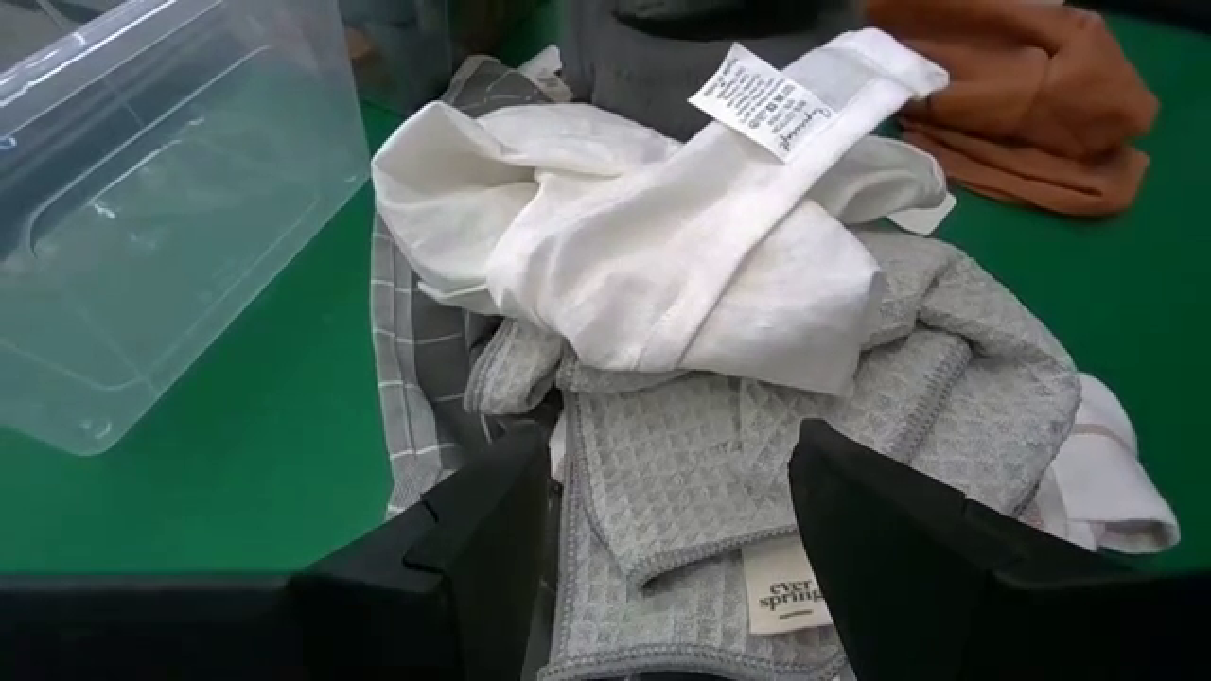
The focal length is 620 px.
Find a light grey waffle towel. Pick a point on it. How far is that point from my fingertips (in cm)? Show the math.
Where the fingertips would meet: pixel (668, 453), depth ≈ 11.0 cm
Light grey waffle towel: pixel (960, 405), depth ≈ 18.5 cm
Forward = object depth − fingertip depth = 18.5 − 11.0 = 7.5 cm
Right of the fingertips ≈ 9.6 cm
Down from the fingertips ≈ -0.1 cm
Total distance = √(forward² + right² + down²) = √(7.5² + 9.6² + (-0.1)²) = 12.2 cm
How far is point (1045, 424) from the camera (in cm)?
17.9
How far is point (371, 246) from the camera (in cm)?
33.9
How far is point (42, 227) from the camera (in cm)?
20.2
